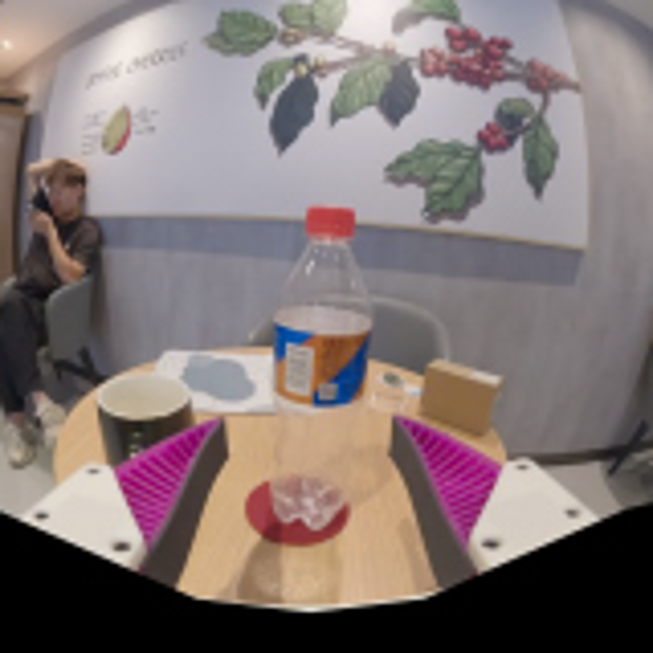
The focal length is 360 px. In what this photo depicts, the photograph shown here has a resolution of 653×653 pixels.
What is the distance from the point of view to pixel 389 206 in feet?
4.11

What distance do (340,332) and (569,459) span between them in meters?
1.96

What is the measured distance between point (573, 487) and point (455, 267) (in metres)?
1.34

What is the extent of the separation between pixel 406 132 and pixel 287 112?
471mm

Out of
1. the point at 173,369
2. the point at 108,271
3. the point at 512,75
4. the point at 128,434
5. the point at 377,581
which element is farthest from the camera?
the point at 108,271

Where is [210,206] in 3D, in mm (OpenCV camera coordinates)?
(-497, -509, 1410)

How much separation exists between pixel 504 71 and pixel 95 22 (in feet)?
7.83

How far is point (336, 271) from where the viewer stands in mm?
204

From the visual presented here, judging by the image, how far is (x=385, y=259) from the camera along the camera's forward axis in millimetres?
1342

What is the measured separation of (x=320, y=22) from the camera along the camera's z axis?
1.06 metres

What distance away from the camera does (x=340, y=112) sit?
1.18 m

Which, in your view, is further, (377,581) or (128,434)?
(128,434)

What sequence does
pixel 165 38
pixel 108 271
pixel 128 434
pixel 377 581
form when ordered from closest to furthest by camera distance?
pixel 377 581, pixel 128 434, pixel 165 38, pixel 108 271

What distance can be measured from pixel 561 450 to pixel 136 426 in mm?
1901

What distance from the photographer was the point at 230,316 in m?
1.58

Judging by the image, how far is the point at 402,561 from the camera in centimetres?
23.4

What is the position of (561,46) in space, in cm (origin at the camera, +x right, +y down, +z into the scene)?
(102.0, -111.4, 85.8)

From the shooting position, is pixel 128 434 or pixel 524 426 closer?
pixel 128 434

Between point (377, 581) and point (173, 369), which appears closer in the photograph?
point (377, 581)

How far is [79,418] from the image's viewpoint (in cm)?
35.5

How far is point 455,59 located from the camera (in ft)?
3.31

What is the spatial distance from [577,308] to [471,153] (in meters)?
0.78

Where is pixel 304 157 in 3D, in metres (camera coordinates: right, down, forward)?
(-0.082, -0.646, 1.260)
